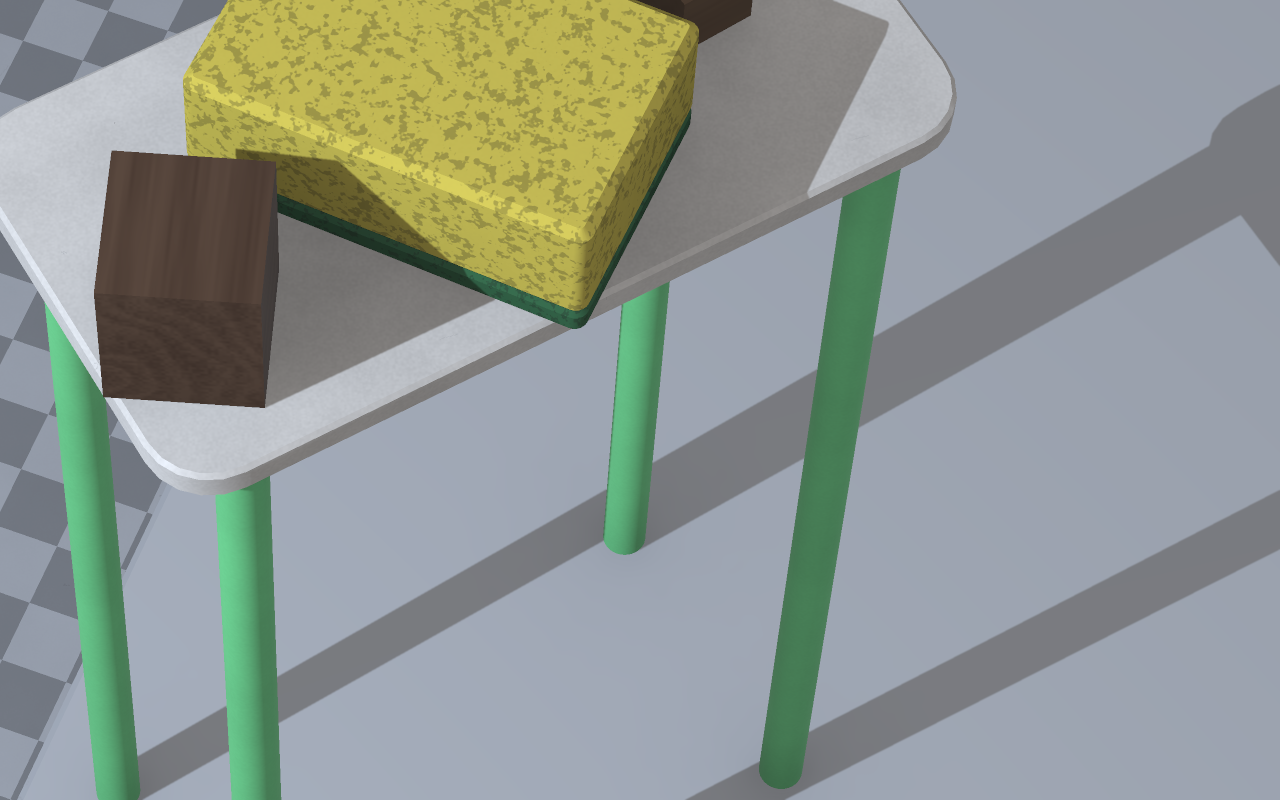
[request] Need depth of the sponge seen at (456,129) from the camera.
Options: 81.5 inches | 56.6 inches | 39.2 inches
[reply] 39.2 inches
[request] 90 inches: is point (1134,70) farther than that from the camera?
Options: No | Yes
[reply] No
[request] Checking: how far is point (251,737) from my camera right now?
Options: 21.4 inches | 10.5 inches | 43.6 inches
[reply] 43.6 inches
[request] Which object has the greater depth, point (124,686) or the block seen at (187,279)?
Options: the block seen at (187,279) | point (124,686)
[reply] point (124,686)
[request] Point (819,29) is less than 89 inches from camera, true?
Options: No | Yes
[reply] Yes
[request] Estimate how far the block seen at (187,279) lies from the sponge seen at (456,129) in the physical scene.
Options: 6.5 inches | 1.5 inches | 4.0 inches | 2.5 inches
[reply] 2.5 inches
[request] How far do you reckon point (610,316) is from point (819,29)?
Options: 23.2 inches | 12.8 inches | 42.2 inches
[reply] 12.8 inches
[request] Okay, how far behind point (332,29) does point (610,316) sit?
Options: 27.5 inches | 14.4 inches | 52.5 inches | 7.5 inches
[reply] 14.4 inches
